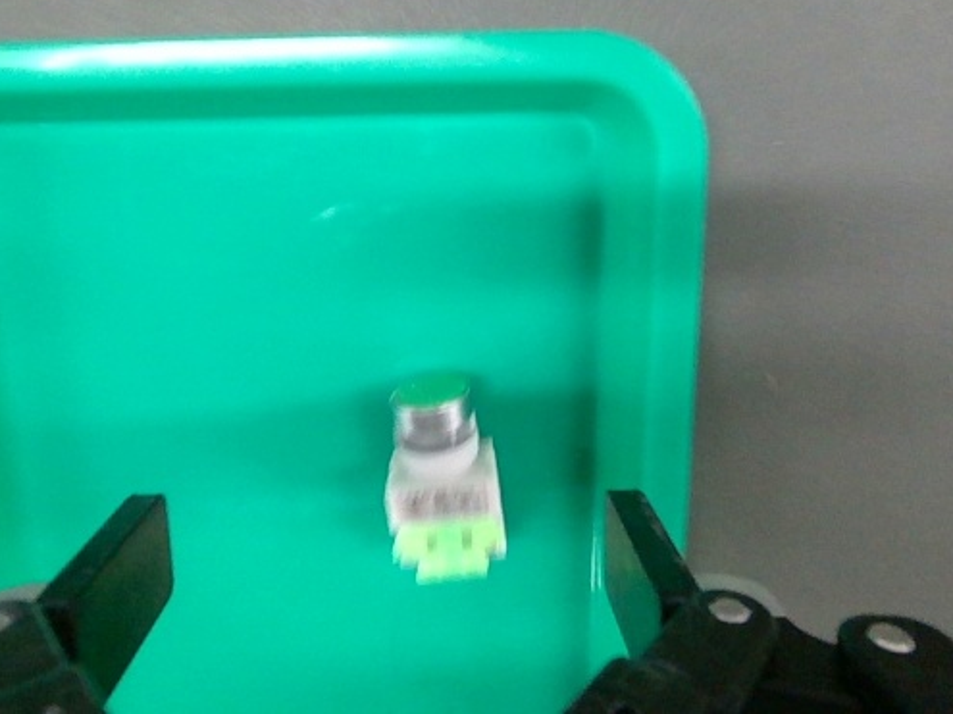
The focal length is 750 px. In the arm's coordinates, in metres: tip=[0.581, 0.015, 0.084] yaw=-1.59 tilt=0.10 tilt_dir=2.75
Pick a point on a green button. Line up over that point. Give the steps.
Green button: at (441, 476)
Going straight down, the gripper lands at: (413, 408)
Offset right in the image ≈ 0.008 m
Offset up in the image ≈ -0.022 m
Image right, in the arm's axes = (cos(yaw), sin(yaw)) = (cos(-1.59), sin(-1.59)) = (-0.019, -1.000)
Image up, in the arm's axes = (-sin(yaw), cos(yaw)) = (1.000, -0.019)
Move = offset right · image right + offset up · image up = 0.008 · (-0.019, -1.000) + (-0.022) · (1.000, -0.019) = (-0.022, -0.008) m
New position = tip + move = (0.581, 0.015) + (-0.022, -0.008) = (0.559, 0.007) m
Distance to move = √((-0.022)² + (-0.008)²) = 0.023 m
Lined up before moving (within 0.02 m)? 0.023 ≥ 0.02, so no
